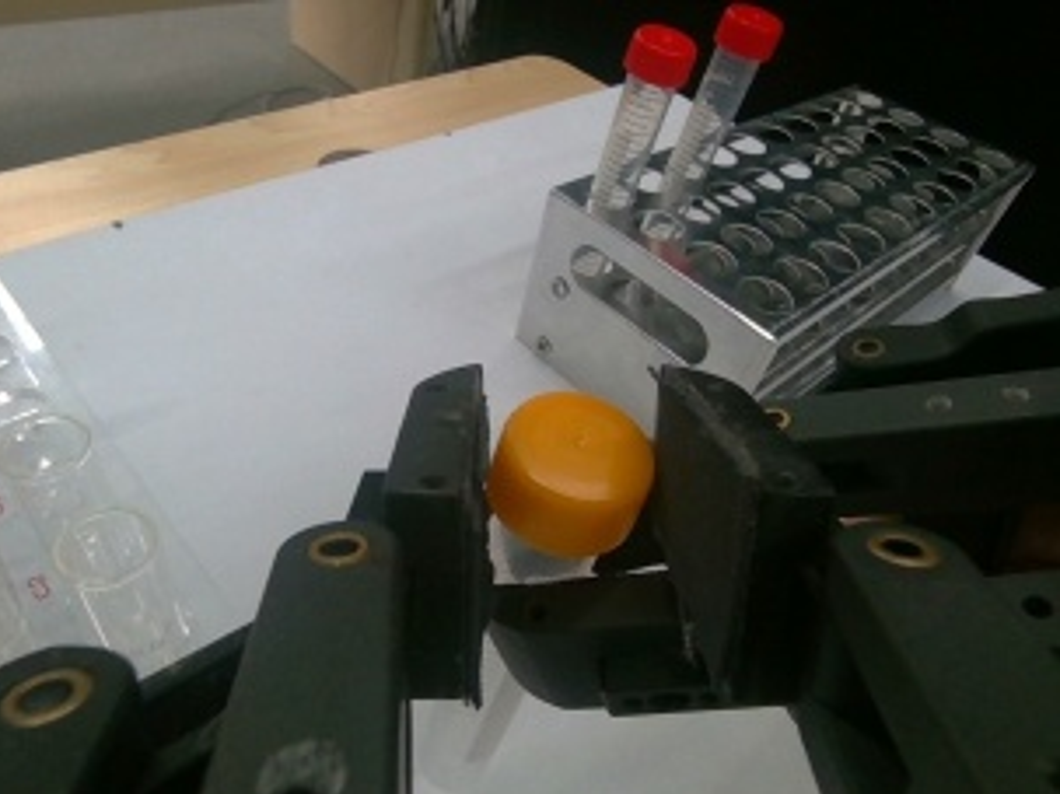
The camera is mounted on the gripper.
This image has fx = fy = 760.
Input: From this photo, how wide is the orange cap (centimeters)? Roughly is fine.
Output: ~2 centimetres
